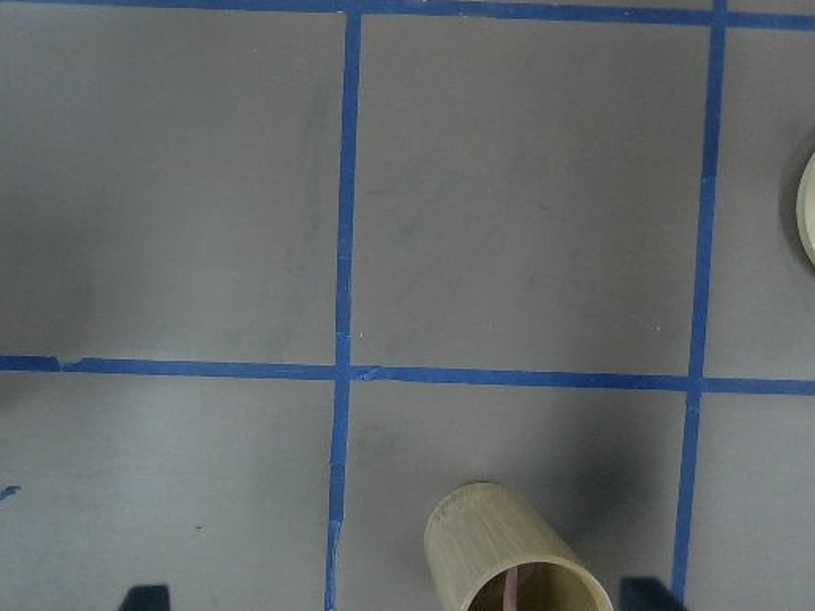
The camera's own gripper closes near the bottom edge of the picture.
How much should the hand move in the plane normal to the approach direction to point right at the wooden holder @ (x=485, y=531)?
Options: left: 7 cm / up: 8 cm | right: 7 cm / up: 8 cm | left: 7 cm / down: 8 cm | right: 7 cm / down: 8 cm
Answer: right: 7 cm / down: 8 cm
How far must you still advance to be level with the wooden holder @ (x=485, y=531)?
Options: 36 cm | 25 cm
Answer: 25 cm
